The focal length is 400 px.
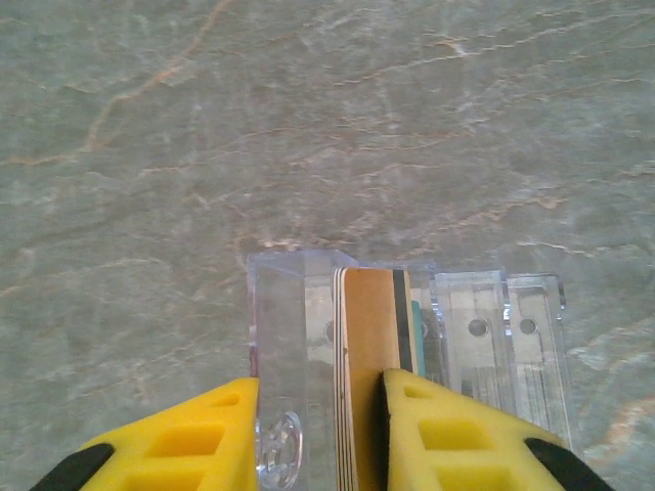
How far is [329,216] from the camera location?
21.1 cm

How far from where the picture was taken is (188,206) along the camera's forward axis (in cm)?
23.3

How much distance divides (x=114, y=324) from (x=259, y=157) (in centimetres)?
12.7

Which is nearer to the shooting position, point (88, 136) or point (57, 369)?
point (57, 369)

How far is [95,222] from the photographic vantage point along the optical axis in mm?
248

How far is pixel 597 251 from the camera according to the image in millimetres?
176

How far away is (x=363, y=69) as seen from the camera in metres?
0.225

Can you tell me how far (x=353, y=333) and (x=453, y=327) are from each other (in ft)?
0.349

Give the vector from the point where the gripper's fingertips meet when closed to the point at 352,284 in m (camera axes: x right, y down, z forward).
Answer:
(0.006, -0.025, 0.004)

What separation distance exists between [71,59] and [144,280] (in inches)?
7.13

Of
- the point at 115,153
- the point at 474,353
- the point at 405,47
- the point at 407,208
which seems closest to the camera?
the point at 474,353

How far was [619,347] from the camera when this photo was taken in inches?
6.52

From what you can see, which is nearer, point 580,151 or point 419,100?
point 580,151

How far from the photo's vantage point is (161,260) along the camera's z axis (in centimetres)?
23.0

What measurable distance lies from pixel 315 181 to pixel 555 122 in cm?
12.1

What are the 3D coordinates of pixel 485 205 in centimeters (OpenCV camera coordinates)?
(7.8, -2.0, 19.2)

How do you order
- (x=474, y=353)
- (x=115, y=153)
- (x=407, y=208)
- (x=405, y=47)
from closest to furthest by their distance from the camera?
(x=474, y=353), (x=407, y=208), (x=405, y=47), (x=115, y=153)

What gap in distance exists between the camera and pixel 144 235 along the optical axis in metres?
0.237

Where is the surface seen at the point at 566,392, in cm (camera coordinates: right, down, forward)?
(10.2, 6.1, 16.7)

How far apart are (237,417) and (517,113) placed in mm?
195

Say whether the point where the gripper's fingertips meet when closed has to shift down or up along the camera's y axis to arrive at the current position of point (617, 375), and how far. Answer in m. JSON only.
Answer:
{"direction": "down", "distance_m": 0.018}

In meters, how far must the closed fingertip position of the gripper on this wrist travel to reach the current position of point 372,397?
0.011

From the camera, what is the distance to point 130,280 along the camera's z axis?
0.762 feet

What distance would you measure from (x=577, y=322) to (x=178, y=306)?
19.5 cm

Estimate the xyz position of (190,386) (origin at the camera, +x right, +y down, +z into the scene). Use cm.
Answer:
(-6.9, 7.3, 20.9)

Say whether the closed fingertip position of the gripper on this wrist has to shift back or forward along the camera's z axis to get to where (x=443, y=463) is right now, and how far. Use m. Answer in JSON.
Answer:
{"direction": "back", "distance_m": 0.037}
